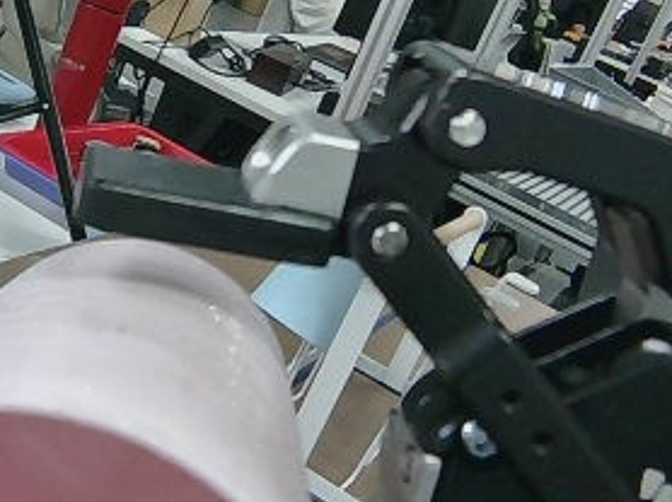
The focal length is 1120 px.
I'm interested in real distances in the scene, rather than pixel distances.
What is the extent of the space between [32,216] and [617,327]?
1087 mm

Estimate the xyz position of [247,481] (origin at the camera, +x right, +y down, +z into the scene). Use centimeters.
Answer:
(-1.0, 2.6, 12.9)

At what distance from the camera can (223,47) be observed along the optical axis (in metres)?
2.366

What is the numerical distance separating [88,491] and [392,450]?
2.20 inches

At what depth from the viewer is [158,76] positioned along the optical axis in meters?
2.230

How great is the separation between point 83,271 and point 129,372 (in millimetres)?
45

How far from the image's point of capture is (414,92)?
0.167 metres

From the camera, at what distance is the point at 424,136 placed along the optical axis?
0.534 ft

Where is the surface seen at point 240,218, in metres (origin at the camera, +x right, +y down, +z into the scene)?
(-0.014, -0.005, 0.161)

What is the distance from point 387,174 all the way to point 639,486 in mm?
68

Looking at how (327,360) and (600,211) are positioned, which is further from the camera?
(327,360)

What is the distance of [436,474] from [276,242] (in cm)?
4.7

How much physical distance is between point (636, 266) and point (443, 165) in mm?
40

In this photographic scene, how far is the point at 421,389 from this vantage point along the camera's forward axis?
0.190 m

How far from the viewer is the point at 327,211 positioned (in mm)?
167

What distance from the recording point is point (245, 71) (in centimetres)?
230.6

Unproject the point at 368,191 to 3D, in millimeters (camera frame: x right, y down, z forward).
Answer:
(5, -9, 167)

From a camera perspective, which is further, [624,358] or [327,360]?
[327,360]

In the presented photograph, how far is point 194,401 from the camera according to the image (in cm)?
13.9

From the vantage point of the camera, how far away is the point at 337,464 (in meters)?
0.827
